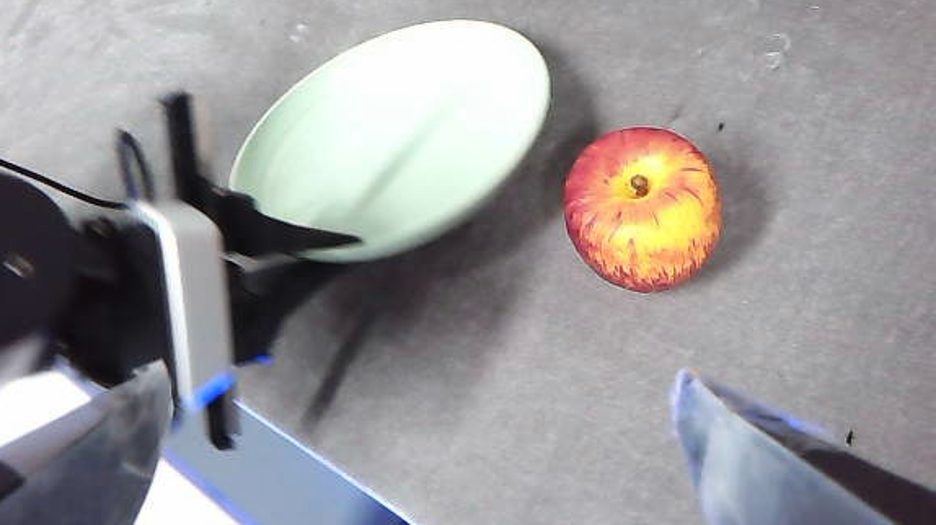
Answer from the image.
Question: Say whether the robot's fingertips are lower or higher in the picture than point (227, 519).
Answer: Higher.

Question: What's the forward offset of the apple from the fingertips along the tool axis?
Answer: 19 centimetres.

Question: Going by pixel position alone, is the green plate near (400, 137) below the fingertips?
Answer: No.

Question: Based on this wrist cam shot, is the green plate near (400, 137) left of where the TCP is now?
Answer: Yes.

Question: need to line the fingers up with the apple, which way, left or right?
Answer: Right.

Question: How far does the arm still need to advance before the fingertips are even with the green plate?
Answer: 33 centimetres.

